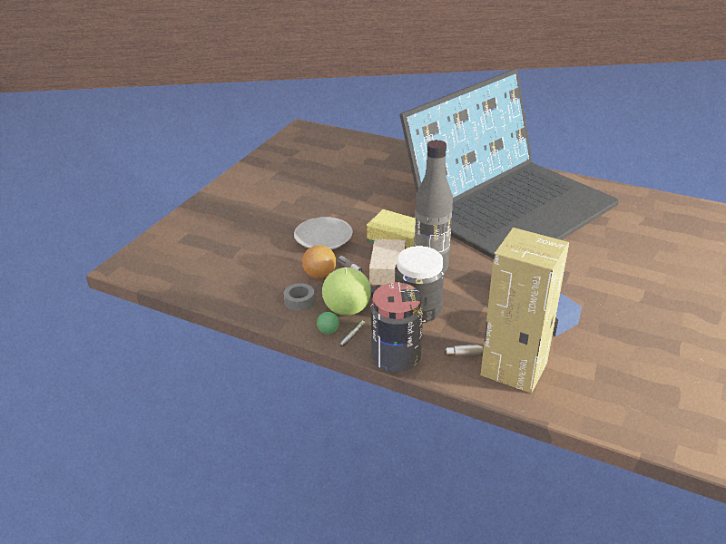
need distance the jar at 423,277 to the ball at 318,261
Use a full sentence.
The straight-line distance between the jar at 423,277 and the ball at 318,261 is 0.2 meters.
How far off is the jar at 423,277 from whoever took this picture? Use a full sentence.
The estimated depth of the jar at 423,277 from the camera is 1.1 meters.
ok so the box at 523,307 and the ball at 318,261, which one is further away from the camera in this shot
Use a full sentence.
Checking the box at 523,307 against the ball at 318,261, the farther from the camera turns out to be the ball.
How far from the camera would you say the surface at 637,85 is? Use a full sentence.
The camera's distance to the surface at 637,85 comes out to 4.0 meters.
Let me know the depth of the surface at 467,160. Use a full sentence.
Measured from the camera, the surface at 467,160 is 1.4 meters away.
